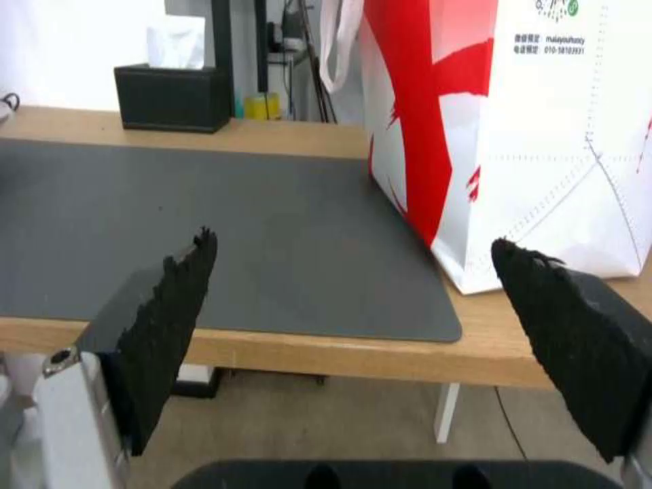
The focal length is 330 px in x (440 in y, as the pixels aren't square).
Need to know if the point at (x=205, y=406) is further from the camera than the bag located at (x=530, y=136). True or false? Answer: True.
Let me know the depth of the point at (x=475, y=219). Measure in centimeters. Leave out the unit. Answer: 28.2
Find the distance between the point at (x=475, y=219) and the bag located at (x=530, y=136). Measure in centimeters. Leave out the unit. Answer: 6.4
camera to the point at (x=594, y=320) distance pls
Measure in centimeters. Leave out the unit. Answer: 8.1
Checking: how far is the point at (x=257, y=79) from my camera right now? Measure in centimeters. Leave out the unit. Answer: 147.2
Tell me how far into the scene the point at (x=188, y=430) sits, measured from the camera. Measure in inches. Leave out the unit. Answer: 45.5
